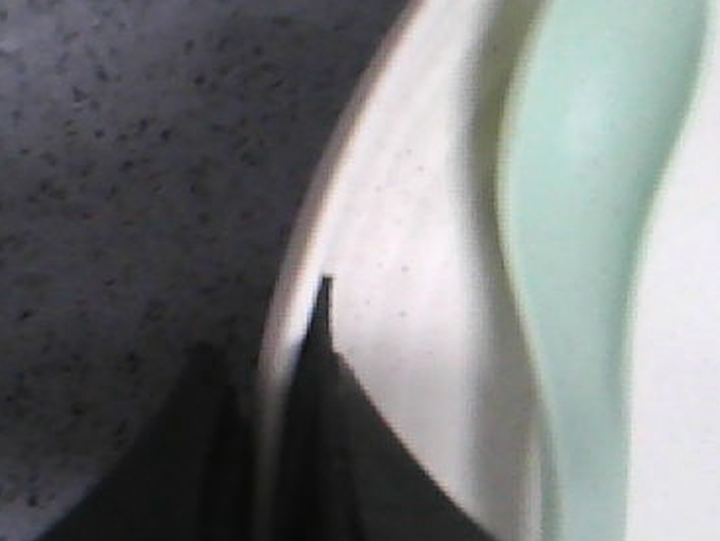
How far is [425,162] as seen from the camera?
0.511 ft

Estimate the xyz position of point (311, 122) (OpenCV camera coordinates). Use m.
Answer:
(-0.010, -0.030, 0.195)

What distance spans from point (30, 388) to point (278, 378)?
0.205 feet

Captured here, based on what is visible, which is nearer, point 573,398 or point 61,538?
point 61,538

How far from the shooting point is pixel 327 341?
11.6 centimetres

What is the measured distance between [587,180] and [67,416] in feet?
0.332

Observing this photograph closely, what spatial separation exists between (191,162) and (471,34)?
58mm

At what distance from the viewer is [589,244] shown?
0.596 feet

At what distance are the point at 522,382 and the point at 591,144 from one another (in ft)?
0.146

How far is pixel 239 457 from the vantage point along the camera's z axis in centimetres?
11.3

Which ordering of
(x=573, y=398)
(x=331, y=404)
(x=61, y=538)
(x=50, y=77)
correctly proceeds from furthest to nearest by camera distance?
1. (x=573, y=398)
2. (x=50, y=77)
3. (x=331, y=404)
4. (x=61, y=538)

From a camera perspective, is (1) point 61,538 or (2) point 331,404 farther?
(2) point 331,404

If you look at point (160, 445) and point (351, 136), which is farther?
point (351, 136)

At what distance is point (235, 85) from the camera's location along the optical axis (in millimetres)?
184

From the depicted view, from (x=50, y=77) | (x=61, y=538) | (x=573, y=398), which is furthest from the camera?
(x=573, y=398)

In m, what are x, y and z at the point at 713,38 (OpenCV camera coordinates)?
(0.068, -0.045, 0.191)

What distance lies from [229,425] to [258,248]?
0.274 ft

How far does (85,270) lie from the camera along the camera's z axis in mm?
167

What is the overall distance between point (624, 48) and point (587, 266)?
0.131 feet

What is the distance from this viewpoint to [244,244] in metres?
0.188

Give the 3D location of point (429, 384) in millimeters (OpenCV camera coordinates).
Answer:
(11, 19, 164)

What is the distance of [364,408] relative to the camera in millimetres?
104

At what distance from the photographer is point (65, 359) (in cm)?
16.5
